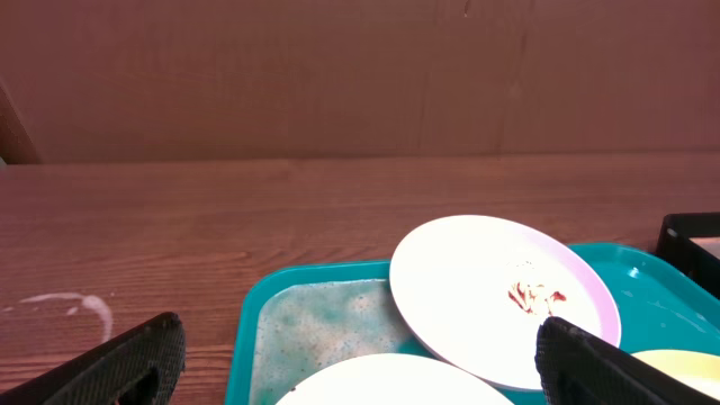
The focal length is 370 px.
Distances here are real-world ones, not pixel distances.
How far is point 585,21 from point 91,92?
755 millimetres

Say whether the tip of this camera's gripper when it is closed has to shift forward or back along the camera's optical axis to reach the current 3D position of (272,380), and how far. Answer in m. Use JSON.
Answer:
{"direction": "forward", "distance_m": 0.163}

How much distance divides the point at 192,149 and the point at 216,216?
0.699ft

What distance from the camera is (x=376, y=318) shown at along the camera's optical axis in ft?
1.015

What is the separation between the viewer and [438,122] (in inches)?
23.96

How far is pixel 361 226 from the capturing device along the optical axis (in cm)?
44.5

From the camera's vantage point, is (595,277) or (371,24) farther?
(371,24)

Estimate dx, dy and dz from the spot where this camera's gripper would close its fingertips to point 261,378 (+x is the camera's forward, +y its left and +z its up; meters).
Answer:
(0.164, 0.071, -0.091)

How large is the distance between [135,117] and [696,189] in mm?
871

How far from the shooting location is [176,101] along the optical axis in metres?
0.566

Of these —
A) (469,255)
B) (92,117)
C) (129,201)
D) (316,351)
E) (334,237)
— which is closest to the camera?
(316,351)

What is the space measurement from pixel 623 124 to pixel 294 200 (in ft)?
1.925

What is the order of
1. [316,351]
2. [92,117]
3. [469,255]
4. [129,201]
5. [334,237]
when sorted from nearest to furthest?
[316,351], [469,255], [334,237], [129,201], [92,117]

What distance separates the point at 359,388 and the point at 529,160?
0.544 metres

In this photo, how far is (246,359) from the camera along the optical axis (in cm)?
26.6

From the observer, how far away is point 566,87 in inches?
23.37

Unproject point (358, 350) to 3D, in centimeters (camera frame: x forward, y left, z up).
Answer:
(28.2, 0.3, -11.4)

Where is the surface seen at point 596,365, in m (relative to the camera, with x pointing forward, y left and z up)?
(0.072, -0.047, -0.032)

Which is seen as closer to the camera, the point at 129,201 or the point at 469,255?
the point at 469,255

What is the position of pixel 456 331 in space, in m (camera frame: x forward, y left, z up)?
(0.294, -0.076, -0.103)

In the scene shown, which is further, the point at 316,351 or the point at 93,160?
the point at 93,160

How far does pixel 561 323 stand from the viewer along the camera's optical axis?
0.286ft

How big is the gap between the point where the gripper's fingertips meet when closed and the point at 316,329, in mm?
217

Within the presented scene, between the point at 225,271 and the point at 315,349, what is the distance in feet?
0.469

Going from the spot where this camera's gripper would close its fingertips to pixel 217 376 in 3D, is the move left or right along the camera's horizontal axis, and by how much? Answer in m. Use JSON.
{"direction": "left", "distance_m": 0.106}

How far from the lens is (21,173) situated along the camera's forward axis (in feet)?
1.820

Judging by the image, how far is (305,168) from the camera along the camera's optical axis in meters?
0.584
